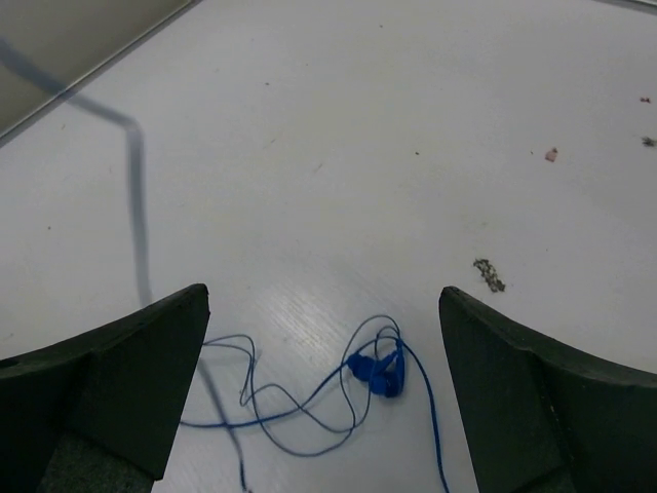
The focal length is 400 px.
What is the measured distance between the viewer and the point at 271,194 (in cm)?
36.2

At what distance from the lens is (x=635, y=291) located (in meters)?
0.255

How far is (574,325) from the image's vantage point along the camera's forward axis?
9.96 inches

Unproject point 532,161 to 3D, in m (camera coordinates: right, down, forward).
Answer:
(0.155, -0.065, 0.320)

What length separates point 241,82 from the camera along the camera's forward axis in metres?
0.454

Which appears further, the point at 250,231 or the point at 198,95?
the point at 198,95

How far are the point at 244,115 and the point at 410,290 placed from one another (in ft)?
0.862

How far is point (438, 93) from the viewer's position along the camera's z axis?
0.379m

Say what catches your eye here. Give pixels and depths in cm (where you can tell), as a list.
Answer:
- blue plug [379,373]: 25.8 cm
- thin blue cable [309,406]

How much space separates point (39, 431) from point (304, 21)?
1.704 feet

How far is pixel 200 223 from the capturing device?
1.189 ft

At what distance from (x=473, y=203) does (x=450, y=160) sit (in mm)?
47

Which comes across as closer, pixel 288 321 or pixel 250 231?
pixel 288 321

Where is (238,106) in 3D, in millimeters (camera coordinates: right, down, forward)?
(-107, -148, 433)

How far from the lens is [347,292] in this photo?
298mm

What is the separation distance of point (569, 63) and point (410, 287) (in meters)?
0.263

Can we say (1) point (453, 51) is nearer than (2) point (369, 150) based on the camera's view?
No

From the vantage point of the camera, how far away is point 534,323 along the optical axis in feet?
0.850
